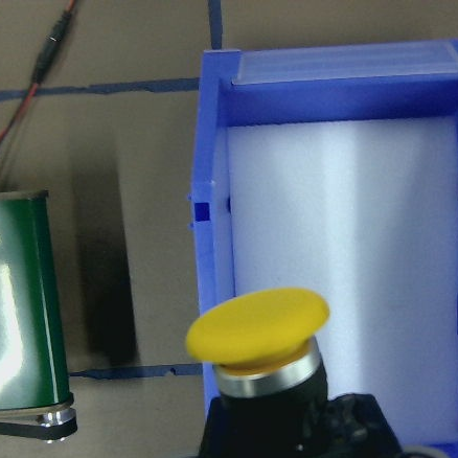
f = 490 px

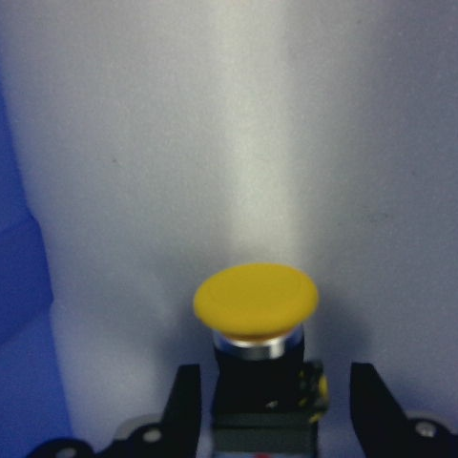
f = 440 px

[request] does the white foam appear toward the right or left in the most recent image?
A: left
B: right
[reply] B
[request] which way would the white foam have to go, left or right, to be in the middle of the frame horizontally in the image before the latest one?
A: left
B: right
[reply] A
